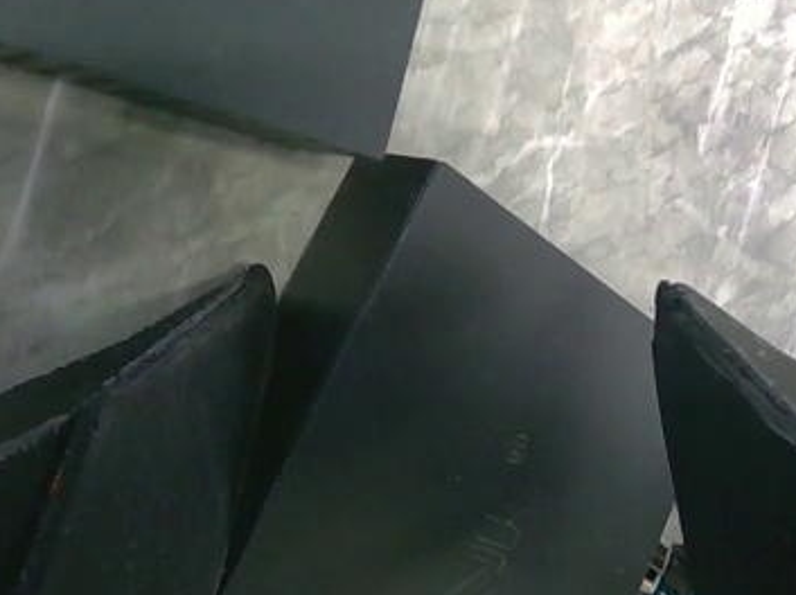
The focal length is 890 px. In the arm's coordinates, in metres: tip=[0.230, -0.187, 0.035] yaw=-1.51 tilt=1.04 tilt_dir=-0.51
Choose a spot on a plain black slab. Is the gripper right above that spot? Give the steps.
Plain black slab: pixel (440, 571)
Going straight down, the gripper lands at: (459, 297)
Error right in the picture: about -0.002 m
Error up in the picture: about -0.049 m
Picture right, in the arm's axes = (cos(yaw), sin(yaw)) = (cos(-1.51), sin(-1.51)) = (0.061, -0.998)
Picture up, in the arm's axes = (-sin(yaw), cos(yaw)) = (0.998, 0.061)
Move = error right * picture right + error up * picture up = -0.002 * (0.061, -0.998) + (-0.049) * (0.998, 0.061) = (-0.049, -0.001) m
New position = tip + move = (0.230, -0.187) + (-0.049, -0.001) = (0.181, -0.188) m
Distance to move = sqrt((-0.049)^2 + (-0.001)^2) = 0.049 m
Lined up (within 0.02 m)? 0.049 >= 0.02, so no
